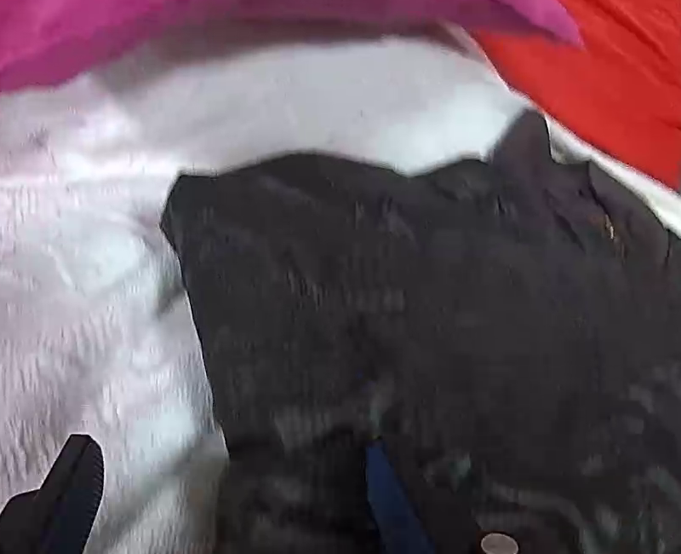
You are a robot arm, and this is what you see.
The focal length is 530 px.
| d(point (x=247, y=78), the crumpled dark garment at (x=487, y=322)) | 7 inches |
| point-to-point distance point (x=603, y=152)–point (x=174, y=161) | 20 inches |
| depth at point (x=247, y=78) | 10 inches |
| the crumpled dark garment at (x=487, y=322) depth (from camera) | 7 inches |
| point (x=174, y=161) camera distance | 10 inches |
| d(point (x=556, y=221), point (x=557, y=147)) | 7 inches |
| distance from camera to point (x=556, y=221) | 11 inches |
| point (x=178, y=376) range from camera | 6 inches |
